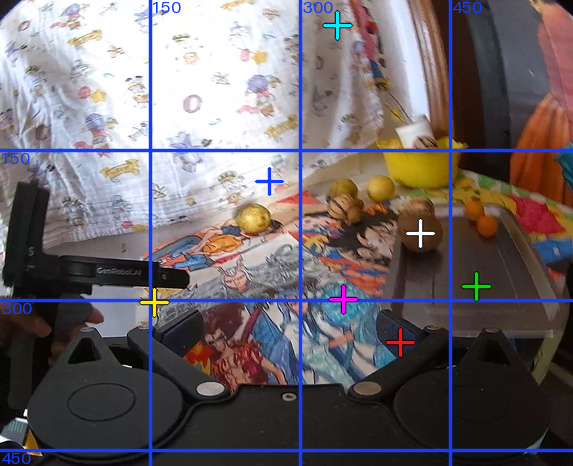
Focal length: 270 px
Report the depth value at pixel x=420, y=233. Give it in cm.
About 30.9 cm from the camera.
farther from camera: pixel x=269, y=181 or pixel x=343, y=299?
Pixel x=269, y=181 is more distant.
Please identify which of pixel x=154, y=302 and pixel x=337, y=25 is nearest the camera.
Pixel x=154, y=302 is in front.
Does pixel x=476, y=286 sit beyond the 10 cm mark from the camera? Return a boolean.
true
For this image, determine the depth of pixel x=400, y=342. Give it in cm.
It's roughly 9.8 cm from the lens.
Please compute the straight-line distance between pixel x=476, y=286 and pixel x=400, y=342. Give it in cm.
My estimate is 21.6 cm.
